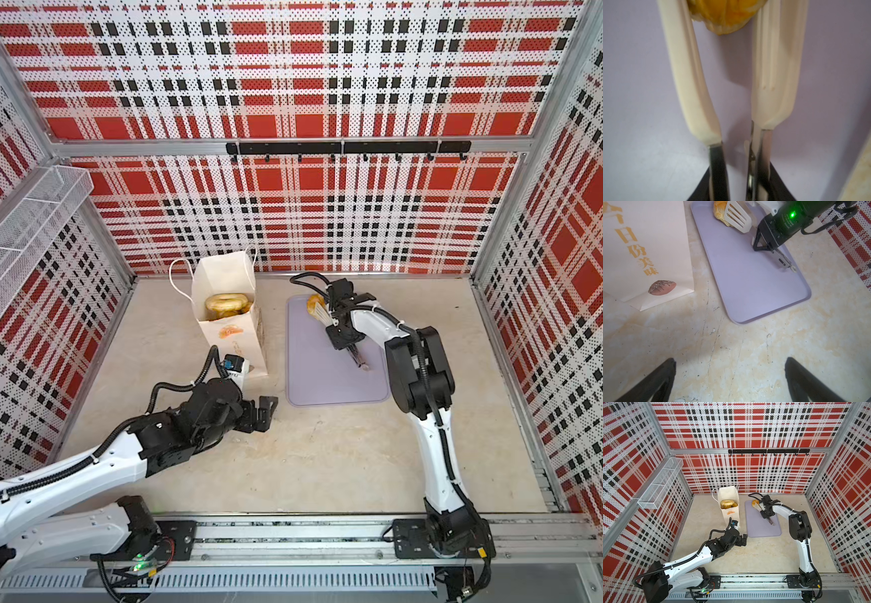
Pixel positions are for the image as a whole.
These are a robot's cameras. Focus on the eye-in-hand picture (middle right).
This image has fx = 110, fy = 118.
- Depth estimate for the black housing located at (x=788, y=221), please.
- 8.8 inches.
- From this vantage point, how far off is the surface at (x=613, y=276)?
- 4.7 inches.
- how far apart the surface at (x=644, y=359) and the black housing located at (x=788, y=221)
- 13.8 inches.
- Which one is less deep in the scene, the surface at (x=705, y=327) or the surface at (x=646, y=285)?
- The surface at (x=646, y=285).
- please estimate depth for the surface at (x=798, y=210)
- 8.1 inches.
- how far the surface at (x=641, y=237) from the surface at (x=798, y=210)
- 9.6 inches.
